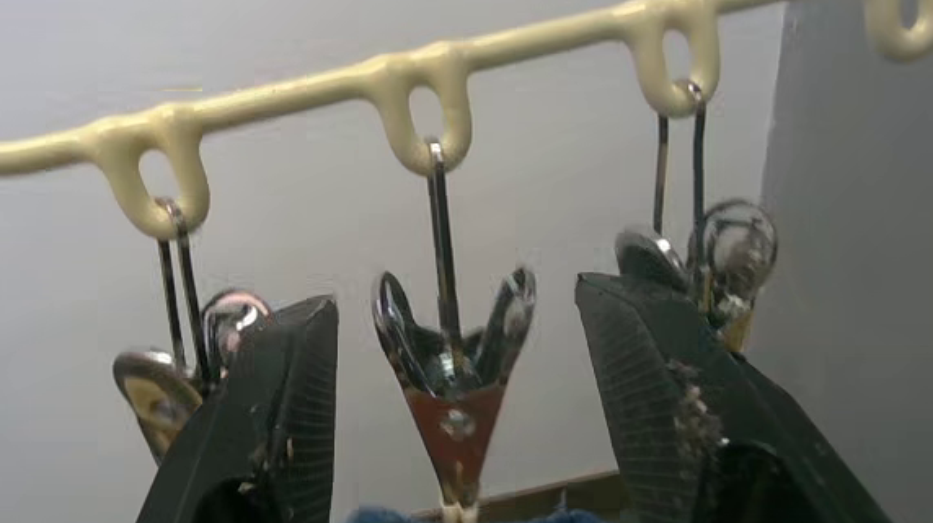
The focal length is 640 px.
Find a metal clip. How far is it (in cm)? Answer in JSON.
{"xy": [452, 375], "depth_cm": 11.1}
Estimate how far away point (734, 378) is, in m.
0.071
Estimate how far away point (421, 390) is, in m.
0.112
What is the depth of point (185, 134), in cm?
11.4
